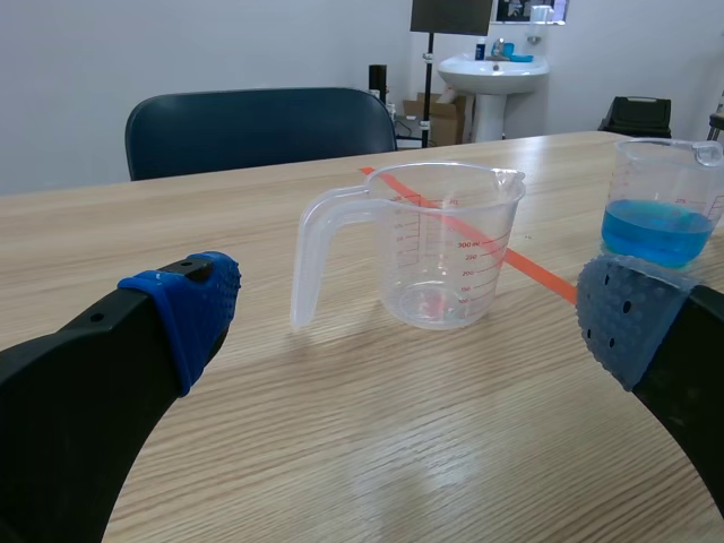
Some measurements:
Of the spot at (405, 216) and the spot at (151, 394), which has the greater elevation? The spot at (151, 394) is higher.
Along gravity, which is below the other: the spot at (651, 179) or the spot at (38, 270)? It's the spot at (38, 270).
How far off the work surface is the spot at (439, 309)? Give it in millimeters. Its height is 18 mm.
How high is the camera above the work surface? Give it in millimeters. It's 171 mm up.
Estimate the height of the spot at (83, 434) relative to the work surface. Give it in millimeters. Its height is 115 mm.
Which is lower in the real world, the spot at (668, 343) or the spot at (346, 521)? It's the spot at (346, 521).
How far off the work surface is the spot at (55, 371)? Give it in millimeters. Its height is 127 mm.
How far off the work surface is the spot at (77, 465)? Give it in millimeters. Its height is 111 mm.
